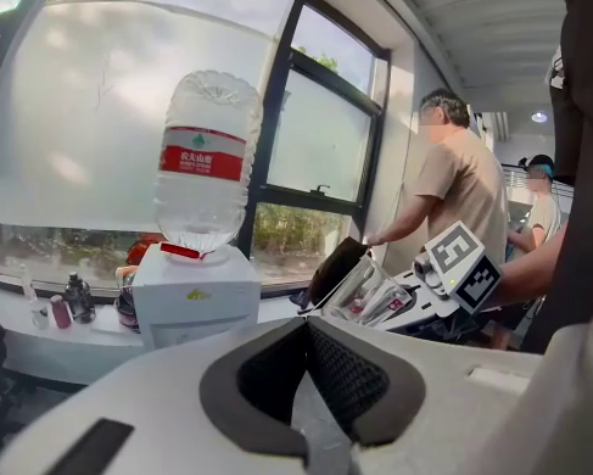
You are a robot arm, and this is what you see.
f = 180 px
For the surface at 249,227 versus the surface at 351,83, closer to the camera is the surface at 249,227.
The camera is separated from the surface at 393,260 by 121 cm.
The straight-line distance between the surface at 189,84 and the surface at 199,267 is 44 cm.
